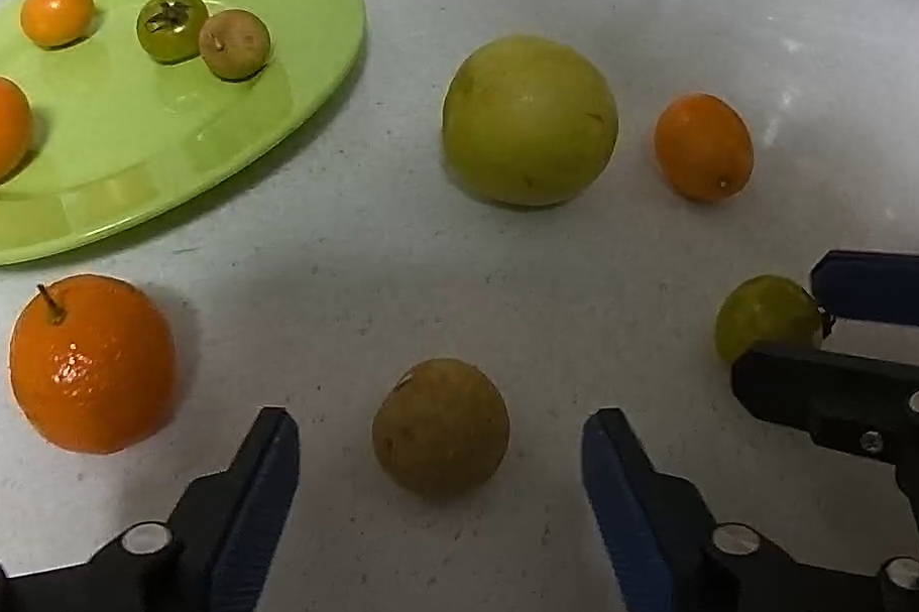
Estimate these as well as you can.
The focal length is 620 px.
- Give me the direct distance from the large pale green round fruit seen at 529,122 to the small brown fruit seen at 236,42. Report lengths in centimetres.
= 11.3
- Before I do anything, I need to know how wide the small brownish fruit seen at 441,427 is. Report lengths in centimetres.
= 2.8
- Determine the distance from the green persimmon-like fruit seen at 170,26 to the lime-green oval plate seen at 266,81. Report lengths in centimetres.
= 4.9
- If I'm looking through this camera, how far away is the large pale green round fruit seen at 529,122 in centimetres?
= 15.3
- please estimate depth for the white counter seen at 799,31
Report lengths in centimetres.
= 28.5
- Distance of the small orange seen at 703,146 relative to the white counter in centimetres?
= 18.9
